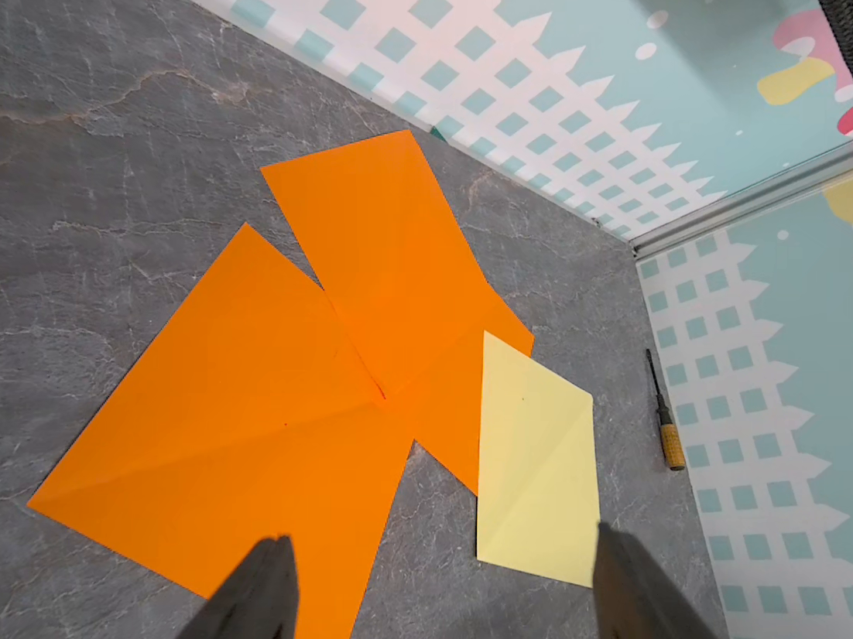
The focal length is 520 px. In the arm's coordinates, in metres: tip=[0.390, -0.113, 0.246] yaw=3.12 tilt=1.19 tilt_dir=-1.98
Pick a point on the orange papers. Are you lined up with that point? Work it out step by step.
Orange papers: pixel (249, 429)
Going straight down, the gripper lands at: (90, 605)
Gap right in the image ~ 0.058 m
Gap up in the image ~ 0.088 m
Image right, in the arm's axes = (cos(yaw), sin(yaw)) = (cos(3.12), sin(3.12)) = (-1.000, 0.022)
Image up, in the arm's axes = (-sin(yaw), cos(yaw)) = (-0.022, -1.000)
Move = gap right * image right + gap up * image up = 0.058 * (-1.000, 0.022) + 0.088 * (-0.022, -1.000) = (-0.060, -0.087) m
Goal = tip + move = (0.390, -0.113) + (-0.060, -0.087) = (0.330, -0.200) m
Length of the move = sqrt((-0.060)**2 + (-0.087)**2) = 0.106 m
Lined up (within 0.02 m)? 0.106 >= 0.02, so no
